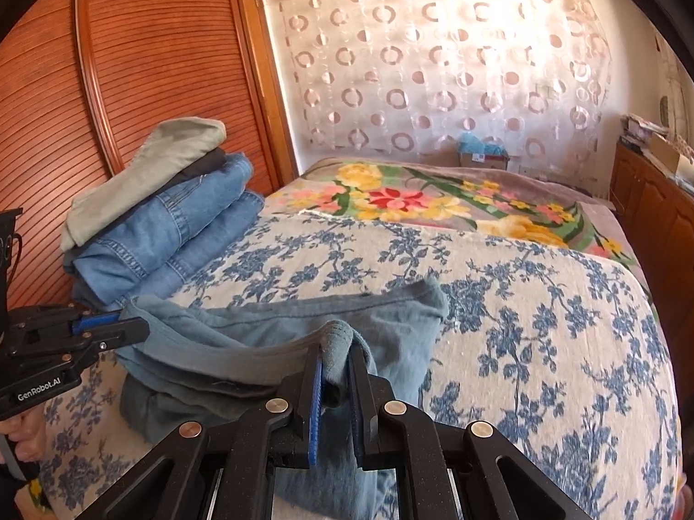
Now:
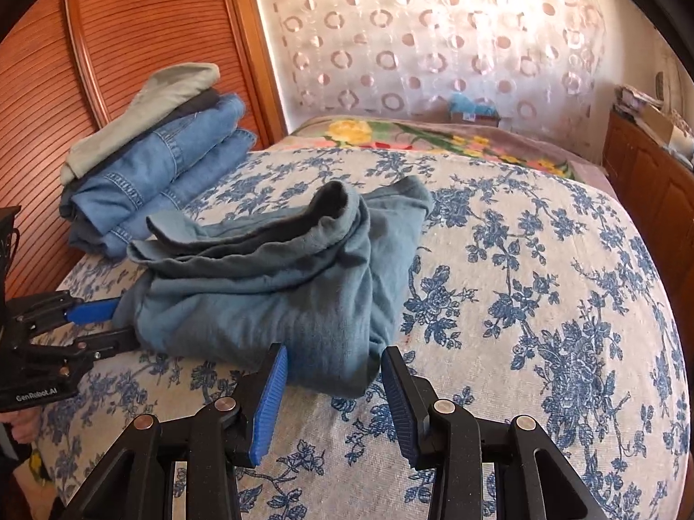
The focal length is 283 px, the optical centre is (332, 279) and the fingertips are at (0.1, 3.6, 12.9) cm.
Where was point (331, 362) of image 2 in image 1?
[343, 502]
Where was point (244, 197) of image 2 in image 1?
[252, 276]
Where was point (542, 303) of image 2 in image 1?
[546, 417]
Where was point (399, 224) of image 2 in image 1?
[413, 344]
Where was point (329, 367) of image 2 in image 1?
[341, 506]
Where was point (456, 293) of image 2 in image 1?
[464, 414]
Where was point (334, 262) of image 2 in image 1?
[344, 401]
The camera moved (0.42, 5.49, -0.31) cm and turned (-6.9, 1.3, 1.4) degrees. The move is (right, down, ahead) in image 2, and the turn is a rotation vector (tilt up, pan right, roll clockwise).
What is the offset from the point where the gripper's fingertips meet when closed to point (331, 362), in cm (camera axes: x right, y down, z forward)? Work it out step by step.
In image 1: (343, 502)
Lens distortion: too large to triangulate
Estimated depth ≈ 11.7 cm
Right of the camera = (x - centre x) × depth / focal length = (331 - 332) × 11.7 / 283 = 0.0 cm
Down from the camera = (y - centre y) × depth / focal length = (362 - 279) × 11.7 / 283 = 3.4 cm
Offset = (right, down, depth) - fingertips = (0.0, 3.4, 11.7) - (0.1, 3.6, 12.9) = (-0.1, -0.2, -1.2) cm
Between the fingers? yes
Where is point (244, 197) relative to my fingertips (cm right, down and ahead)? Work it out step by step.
In image 1: (252, 276)
Lens distortion: too large to triangulate
Estimated depth ≈ 29.2 cm
Right of the camera ≈ -9.7 cm
Down from the camera ≈ -9.0 cm
Offset = (right, down, depth) - fingertips = (-9.7, -9.0, 29.2) - (0.1, 3.6, 12.9) = (-9.8, -12.6, 16.3) cm
Between the fingers? no
